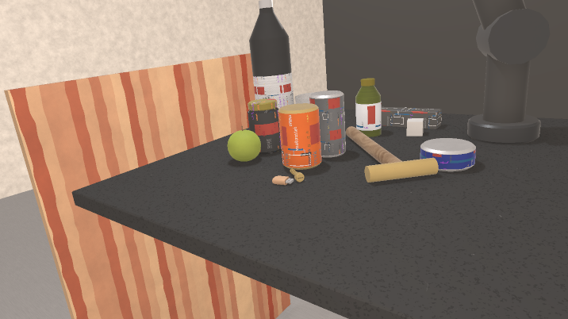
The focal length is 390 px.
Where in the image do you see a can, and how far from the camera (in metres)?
(450,153), 0.634 metres

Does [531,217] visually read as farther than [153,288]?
No

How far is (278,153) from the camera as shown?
2.695ft

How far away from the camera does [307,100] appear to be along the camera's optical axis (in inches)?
32.69

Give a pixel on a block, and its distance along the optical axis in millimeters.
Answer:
(415, 127), 851 millimeters

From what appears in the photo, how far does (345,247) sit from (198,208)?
24.4 centimetres

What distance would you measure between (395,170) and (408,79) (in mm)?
696

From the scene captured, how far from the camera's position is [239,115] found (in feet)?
4.132

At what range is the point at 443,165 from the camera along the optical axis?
2.110 ft

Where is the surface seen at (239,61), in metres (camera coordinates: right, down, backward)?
(-0.143, -0.311, -1.227)

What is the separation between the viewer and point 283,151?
0.720 metres

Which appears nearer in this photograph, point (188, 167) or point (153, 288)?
point (188, 167)

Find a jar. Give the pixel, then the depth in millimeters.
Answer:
(265, 124), 799 millimeters

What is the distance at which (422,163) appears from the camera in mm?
626

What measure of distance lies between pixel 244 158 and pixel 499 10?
1.744ft

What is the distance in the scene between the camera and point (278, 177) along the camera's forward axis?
2.153 ft

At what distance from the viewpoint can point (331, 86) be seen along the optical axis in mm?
1392

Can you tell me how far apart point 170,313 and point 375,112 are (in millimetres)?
808

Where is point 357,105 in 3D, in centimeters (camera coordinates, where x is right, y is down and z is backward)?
(16.3, -12.0, -87.7)
